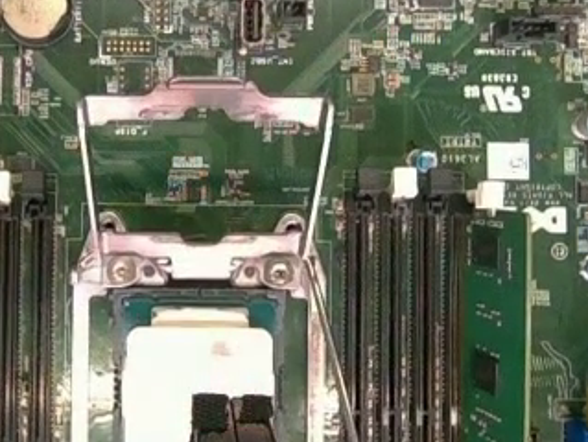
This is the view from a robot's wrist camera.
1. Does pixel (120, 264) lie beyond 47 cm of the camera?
no
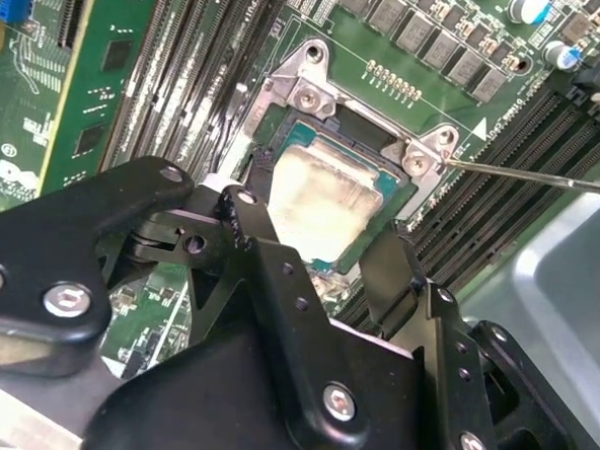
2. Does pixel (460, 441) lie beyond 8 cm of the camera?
no
